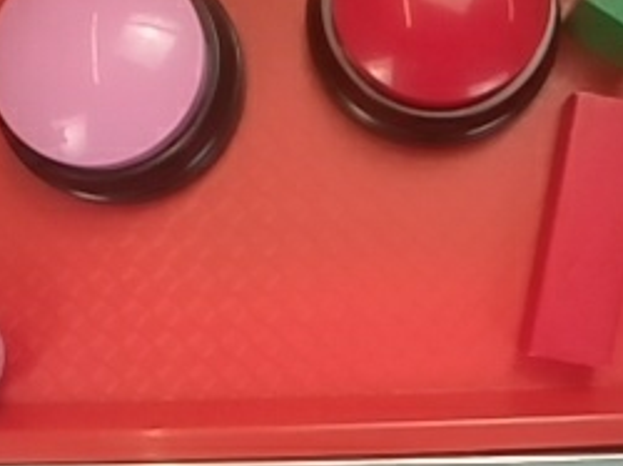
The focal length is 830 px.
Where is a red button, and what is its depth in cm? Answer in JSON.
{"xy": [439, 8], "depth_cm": 26.9}
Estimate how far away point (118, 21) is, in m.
0.264
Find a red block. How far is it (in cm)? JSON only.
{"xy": [589, 225], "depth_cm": 29.0}
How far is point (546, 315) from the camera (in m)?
0.287
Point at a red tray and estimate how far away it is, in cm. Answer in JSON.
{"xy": [345, 380], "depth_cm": 29.8}
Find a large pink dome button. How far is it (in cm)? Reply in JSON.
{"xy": [105, 66], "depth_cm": 26.4}
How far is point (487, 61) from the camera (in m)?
0.272
